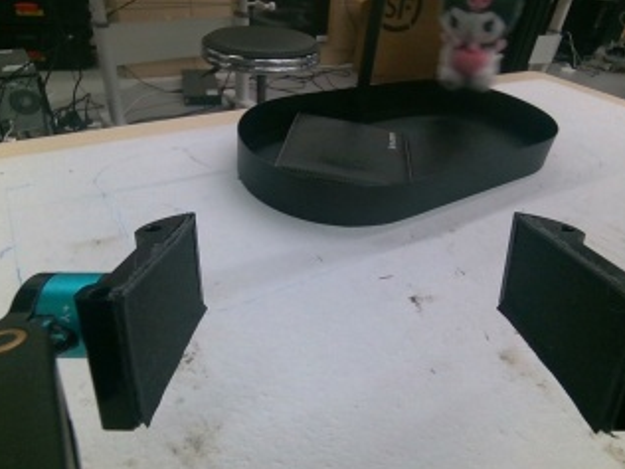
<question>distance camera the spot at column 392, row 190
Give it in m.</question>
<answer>approx. 0.26 m</answer>
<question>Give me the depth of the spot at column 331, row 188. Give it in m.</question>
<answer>approx. 0.26 m</answer>
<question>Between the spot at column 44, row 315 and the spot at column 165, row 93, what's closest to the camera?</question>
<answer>the spot at column 44, row 315</answer>
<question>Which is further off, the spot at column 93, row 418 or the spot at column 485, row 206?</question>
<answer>the spot at column 485, row 206</answer>
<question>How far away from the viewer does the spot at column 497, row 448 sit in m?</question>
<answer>approx. 0.16 m</answer>
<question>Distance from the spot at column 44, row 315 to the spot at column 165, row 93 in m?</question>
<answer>approx. 2.34 m</answer>
